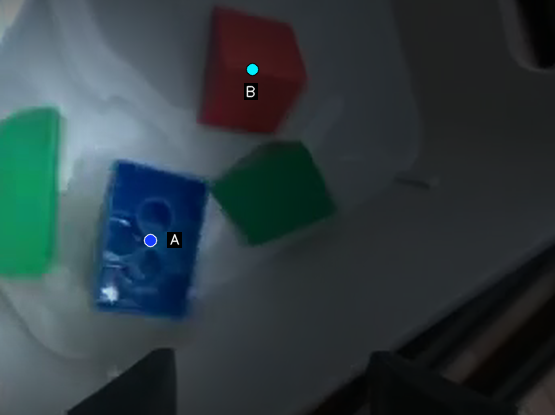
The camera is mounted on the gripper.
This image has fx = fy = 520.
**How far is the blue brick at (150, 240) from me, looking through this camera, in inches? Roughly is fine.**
6in

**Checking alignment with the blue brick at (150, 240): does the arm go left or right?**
left

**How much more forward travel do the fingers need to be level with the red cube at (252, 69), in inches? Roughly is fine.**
3in

